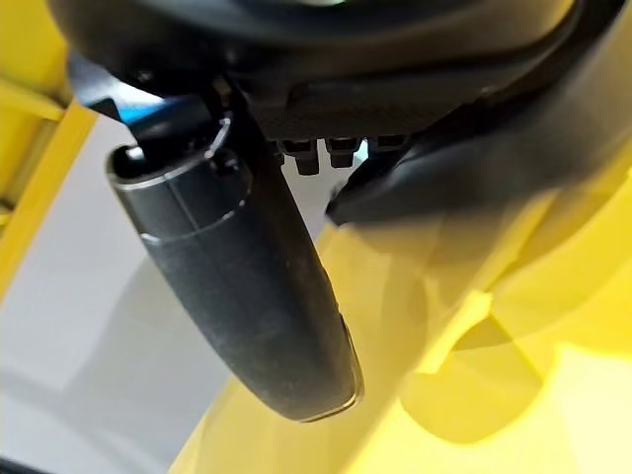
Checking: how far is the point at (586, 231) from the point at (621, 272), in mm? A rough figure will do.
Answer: 34 mm
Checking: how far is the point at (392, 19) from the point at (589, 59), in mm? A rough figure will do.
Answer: 63 mm
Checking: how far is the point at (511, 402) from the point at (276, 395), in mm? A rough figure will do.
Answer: 78 mm
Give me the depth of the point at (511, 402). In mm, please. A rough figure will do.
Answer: 97 mm
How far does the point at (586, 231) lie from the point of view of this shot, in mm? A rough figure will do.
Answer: 77 mm
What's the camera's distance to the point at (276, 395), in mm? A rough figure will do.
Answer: 75 mm
